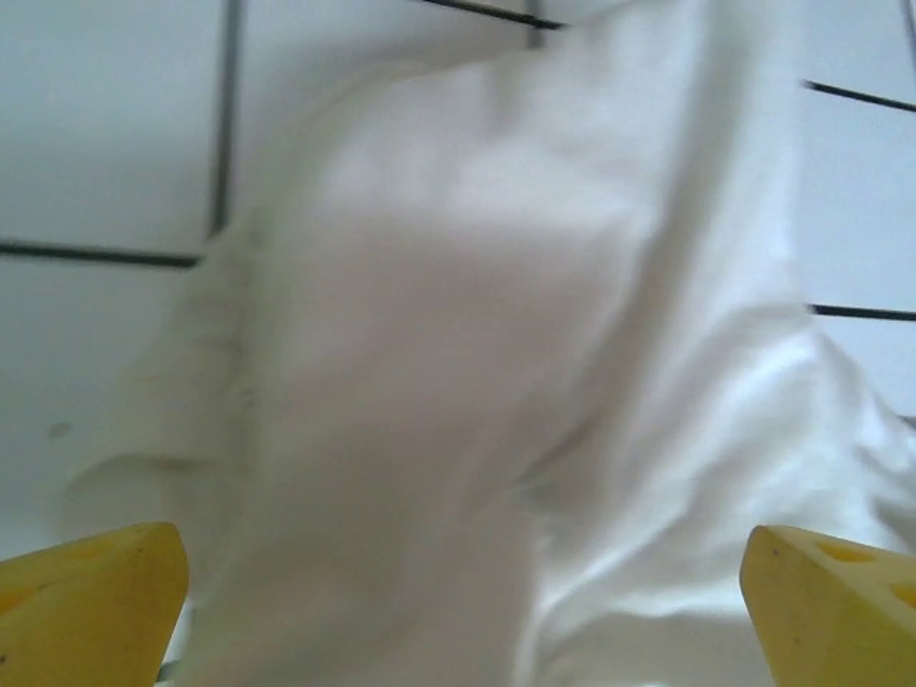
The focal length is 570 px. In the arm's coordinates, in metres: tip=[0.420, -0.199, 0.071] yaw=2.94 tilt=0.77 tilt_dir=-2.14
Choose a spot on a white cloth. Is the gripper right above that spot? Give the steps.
White cloth: pixel (345, 440)
Where the gripper would land: (397, 532)
Error right in the image ≈ -0.014 m
Error up in the image ≈ 0.022 m
Image right, in the arm's axes = (cos(yaw), sin(yaw)) = (cos(2.94), sin(2.94)) = (-0.980, 0.200)
Image up, in the arm's axes = (-sin(yaw), cos(yaw)) = (-0.200, -0.980)
Move = error right × image right + error up × image up = -0.014 × (-0.980, 0.200) + 0.022 × (-0.200, -0.980) = (0.009, -0.024) m
Target = tip + move = (0.420, -0.199) + (0.009, -0.024) = (0.429, -0.223) m
Length of the move = √(0.009² + (-0.024)²) = 0.026 m
Lined up (within 0.02 m)? 0.026 ≥ 0.02, so no
